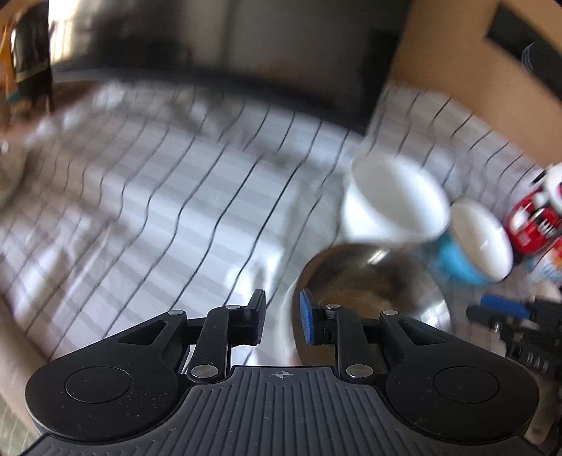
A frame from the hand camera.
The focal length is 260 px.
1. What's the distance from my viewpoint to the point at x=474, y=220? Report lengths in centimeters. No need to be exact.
33 centimeters
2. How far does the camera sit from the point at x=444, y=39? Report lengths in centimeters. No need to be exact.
26 centimeters
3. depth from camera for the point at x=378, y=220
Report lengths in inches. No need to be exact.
10 inches
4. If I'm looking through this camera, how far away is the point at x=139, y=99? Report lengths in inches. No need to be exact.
16 inches
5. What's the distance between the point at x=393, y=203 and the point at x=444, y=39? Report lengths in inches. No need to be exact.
11 inches
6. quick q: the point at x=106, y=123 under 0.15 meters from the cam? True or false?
False
